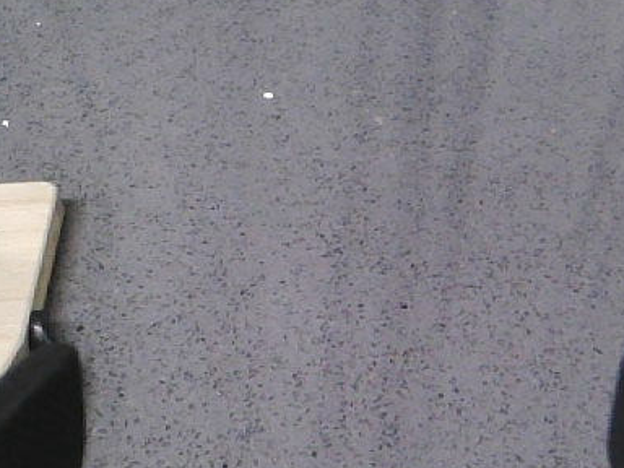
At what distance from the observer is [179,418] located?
33.5 cm

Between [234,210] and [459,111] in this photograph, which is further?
[459,111]

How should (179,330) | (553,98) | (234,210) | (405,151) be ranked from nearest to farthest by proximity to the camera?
(179,330)
(234,210)
(405,151)
(553,98)

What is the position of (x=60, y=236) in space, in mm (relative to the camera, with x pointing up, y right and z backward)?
(-1, -125, -408)

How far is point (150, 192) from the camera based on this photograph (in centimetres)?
42.9

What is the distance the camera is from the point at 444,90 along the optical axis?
0.490 metres

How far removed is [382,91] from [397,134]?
4.2cm

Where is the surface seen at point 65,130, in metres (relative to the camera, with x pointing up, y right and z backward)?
(0.060, -0.141, -0.466)

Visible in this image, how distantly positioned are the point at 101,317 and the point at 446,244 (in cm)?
16.8

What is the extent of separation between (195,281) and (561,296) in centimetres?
17.4

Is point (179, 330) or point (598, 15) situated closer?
point (179, 330)

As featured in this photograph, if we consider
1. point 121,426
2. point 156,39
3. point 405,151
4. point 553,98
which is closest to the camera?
point 121,426

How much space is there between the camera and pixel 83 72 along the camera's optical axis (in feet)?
1.667

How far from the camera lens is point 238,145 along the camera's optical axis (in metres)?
0.456

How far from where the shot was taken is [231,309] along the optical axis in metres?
0.373

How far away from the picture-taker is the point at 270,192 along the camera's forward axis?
1.402 feet

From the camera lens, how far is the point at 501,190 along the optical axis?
1.396 feet

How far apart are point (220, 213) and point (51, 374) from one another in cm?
31.3

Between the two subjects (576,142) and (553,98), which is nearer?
(576,142)

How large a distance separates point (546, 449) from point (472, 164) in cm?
17.3

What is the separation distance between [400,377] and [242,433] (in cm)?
7.0

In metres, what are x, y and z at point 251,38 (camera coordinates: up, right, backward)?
(0.132, -0.041, -0.534)

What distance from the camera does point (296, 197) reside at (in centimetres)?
42.5
